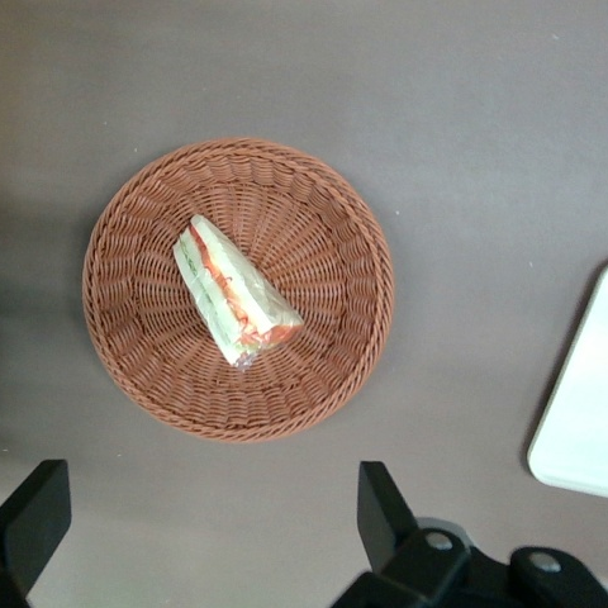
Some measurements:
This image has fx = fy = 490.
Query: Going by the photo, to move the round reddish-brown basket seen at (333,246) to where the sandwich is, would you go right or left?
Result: Left.
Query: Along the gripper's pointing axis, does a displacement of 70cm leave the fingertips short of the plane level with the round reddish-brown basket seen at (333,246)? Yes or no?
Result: No.
